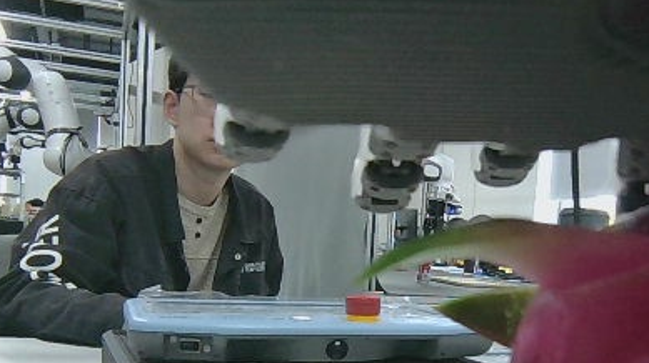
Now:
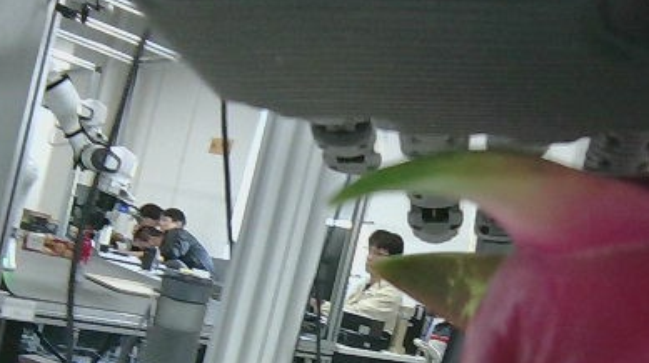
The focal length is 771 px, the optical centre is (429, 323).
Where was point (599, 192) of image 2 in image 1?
moved
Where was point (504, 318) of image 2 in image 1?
moved
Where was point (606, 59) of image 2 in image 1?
on the gripper
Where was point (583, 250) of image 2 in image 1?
moved
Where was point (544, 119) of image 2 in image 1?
on the gripper
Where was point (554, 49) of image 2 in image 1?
on the gripper
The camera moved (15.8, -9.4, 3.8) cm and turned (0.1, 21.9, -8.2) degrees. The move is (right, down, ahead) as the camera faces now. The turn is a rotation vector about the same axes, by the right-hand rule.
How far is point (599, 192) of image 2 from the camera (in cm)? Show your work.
In image 1: it moved, so can't triangulate
Estimated depth ≈ 10.7 cm
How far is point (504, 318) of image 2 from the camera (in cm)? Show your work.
In image 1: it moved, so can't triangulate
Estimated depth ≈ 11.4 cm
